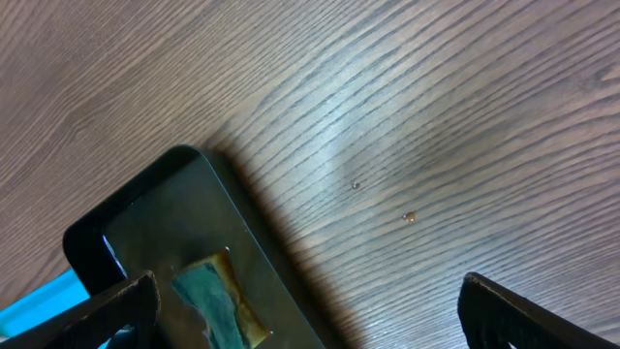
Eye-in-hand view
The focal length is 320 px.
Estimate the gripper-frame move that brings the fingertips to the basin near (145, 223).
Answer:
0.162 m left, 0.103 m down and 0.189 m forward
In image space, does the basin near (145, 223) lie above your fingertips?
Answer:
yes
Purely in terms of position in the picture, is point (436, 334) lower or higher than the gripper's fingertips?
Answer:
lower
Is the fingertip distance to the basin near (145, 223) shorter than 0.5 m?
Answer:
yes
